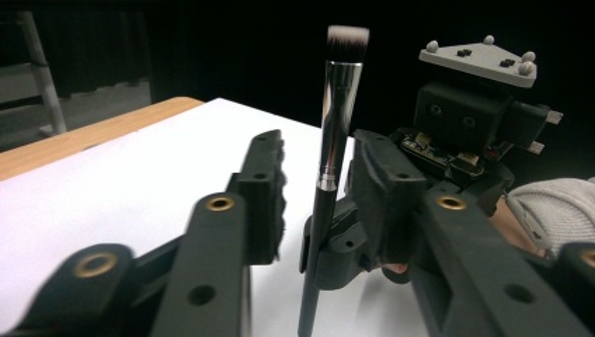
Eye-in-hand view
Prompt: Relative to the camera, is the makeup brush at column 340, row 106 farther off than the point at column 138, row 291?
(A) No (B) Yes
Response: (B)

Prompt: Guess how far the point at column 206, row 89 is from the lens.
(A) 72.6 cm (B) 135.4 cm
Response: (B)

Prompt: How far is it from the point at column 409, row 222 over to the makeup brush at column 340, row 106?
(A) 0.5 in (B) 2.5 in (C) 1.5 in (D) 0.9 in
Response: (C)

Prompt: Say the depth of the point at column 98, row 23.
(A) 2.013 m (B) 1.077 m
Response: (A)

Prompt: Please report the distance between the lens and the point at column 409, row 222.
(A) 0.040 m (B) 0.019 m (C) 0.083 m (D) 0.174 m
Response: (C)

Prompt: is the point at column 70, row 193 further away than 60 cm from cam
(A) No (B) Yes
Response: (A)

